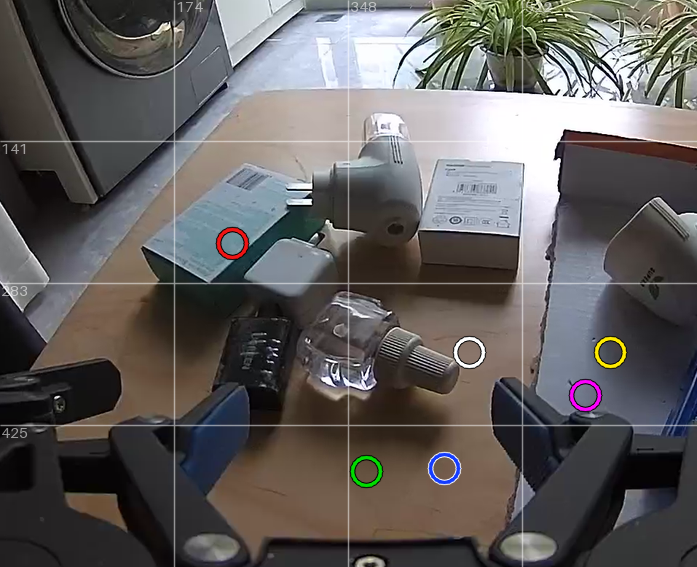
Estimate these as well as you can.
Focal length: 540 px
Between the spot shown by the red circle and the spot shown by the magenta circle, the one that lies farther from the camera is the spot shown by the red circle.
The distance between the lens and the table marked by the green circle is 23.3 cm.
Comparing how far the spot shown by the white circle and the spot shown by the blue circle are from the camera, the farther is the spot shown by the white circle.
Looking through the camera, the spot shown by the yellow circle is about 24.9 cm away.
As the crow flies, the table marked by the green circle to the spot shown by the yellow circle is 13.3 cm.
